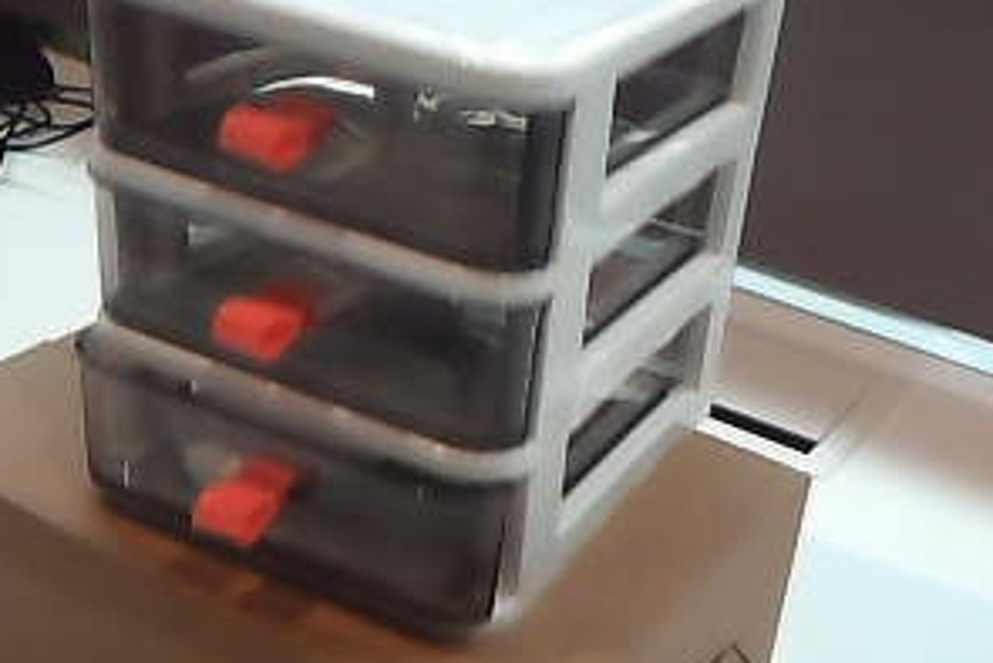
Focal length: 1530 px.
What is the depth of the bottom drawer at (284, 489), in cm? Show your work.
Real span ≈ 12.1 cm
Edges: (84, 417), (499, 567)
Span in pixels = √((499 − 84)² + (567 − 417)²) = 441 px
Distance from the camera = focal length × real span / span in pixels = 1530 × 12.1 / 441 = 42.0 cm
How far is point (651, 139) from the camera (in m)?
0.399
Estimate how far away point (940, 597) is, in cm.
60.6
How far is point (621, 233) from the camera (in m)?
0.383
